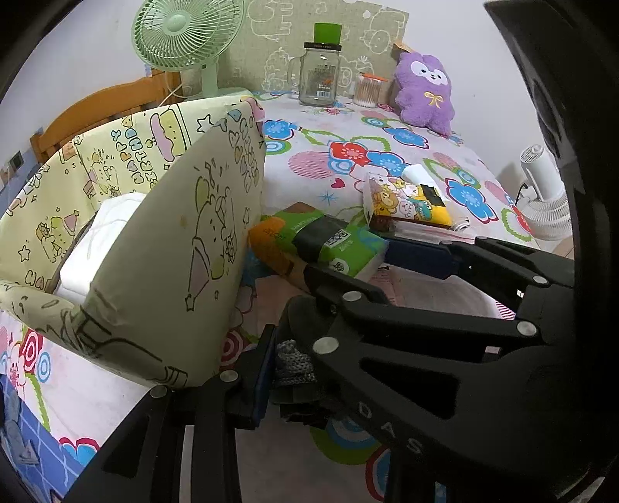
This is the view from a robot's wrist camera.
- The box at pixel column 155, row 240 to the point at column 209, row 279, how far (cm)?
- Roughly 3.9cm
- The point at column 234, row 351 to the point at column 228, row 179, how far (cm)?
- Roughly 9.2cm
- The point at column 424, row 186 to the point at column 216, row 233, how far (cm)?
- Roughly 18.9cm
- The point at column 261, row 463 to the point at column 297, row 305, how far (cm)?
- Roughly 8.6cm
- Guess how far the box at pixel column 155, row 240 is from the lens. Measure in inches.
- Roughly 2.0in
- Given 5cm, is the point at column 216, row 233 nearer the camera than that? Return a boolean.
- False
